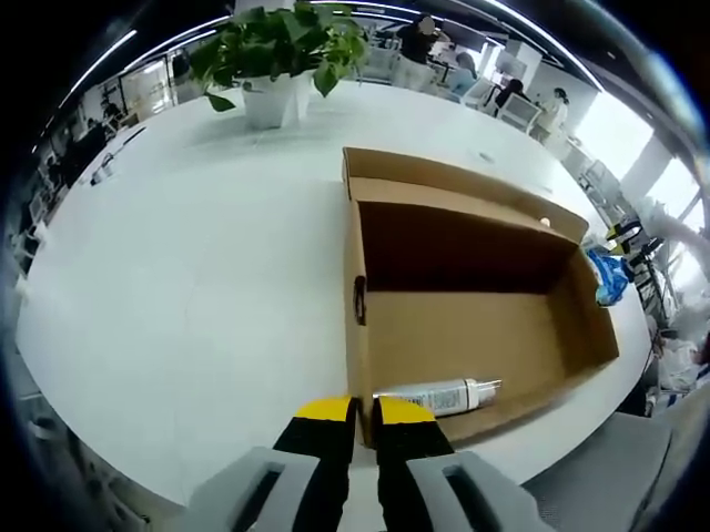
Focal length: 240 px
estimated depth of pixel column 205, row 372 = 6 inches
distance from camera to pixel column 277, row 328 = 8 inches
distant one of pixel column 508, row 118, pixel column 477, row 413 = Pixel column 508, row 118
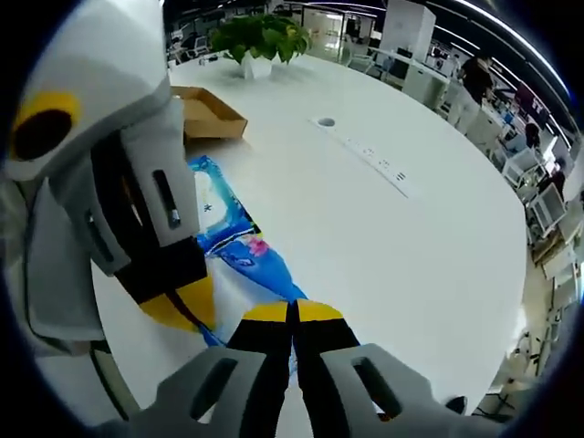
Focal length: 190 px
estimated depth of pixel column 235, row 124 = 12 inches
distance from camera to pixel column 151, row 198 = 3 inches
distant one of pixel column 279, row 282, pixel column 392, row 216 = Pixel column 392, row 216
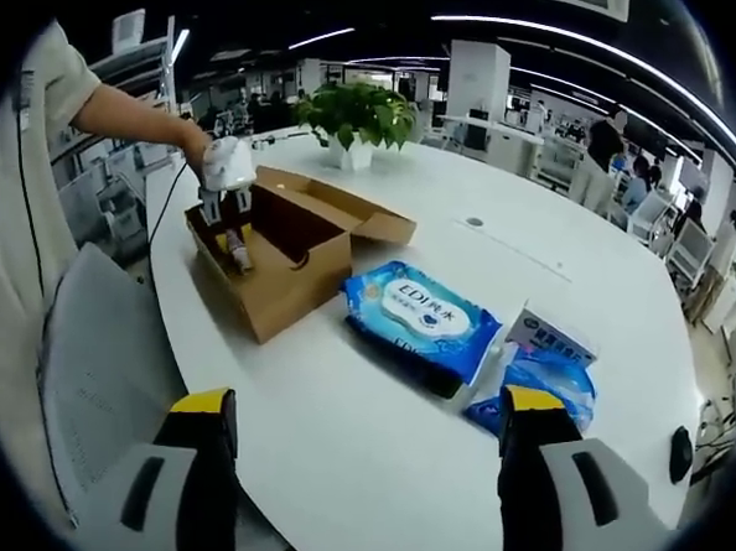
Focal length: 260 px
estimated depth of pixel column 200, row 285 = 14 inches
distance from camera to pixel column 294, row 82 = 186 inches
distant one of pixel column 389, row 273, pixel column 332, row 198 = Pixel column 332, row 198
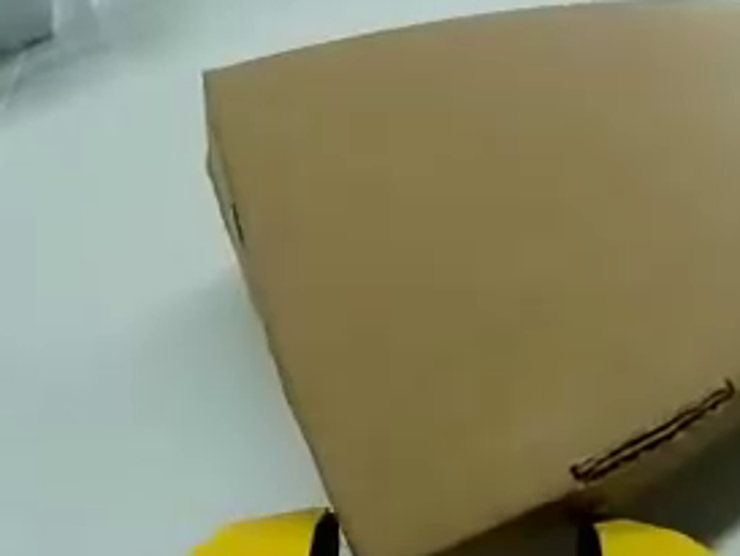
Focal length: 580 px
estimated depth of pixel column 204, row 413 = 8 inches
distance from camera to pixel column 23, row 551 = 7 inches
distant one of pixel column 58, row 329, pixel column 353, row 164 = Pixel column 58, row 329
